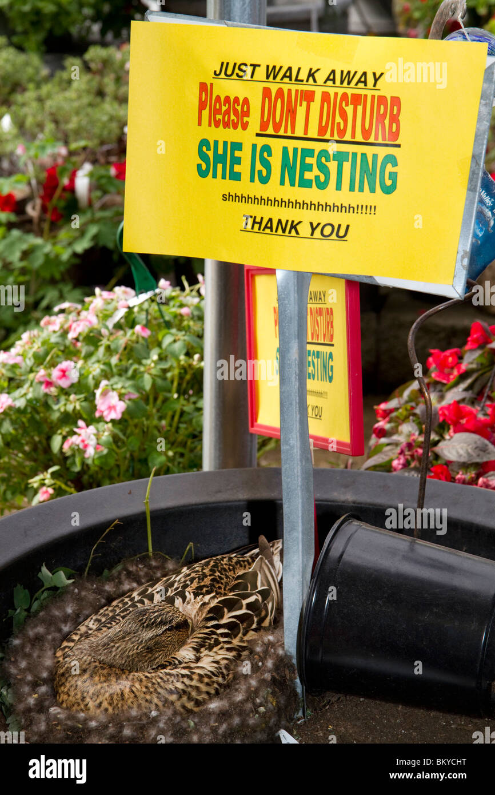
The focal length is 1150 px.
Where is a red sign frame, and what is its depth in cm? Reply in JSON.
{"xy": [352, 370], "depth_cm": 159.6}
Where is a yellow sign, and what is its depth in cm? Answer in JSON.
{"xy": [302, 150], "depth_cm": 139.4}
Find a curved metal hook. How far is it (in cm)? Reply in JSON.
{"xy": [424, 386], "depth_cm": 151.3}
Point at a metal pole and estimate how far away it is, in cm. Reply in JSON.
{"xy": [295, 445], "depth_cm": 149.4}
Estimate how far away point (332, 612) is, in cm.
145.2
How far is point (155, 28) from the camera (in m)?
1.419
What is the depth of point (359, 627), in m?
1.436
